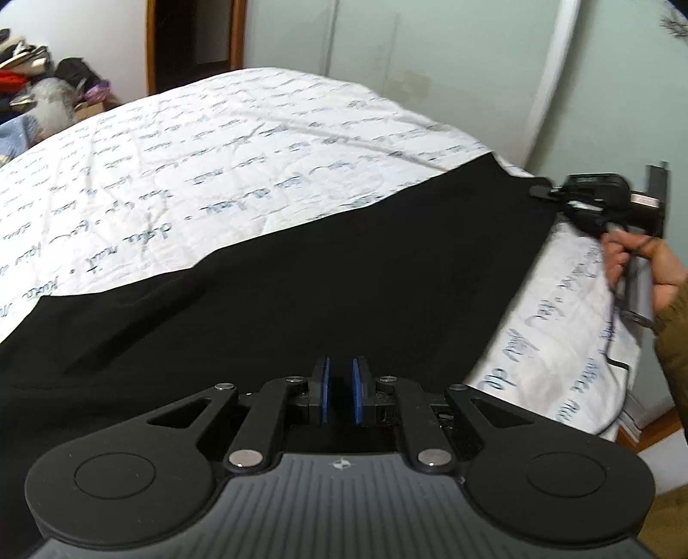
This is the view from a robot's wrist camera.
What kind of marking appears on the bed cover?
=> The bed cover is printed with repeated lines of blue, cursive-style writing.
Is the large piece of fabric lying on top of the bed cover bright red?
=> No, it is black.
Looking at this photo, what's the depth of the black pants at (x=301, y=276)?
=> That's 0.226 meters.
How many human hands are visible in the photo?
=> One.
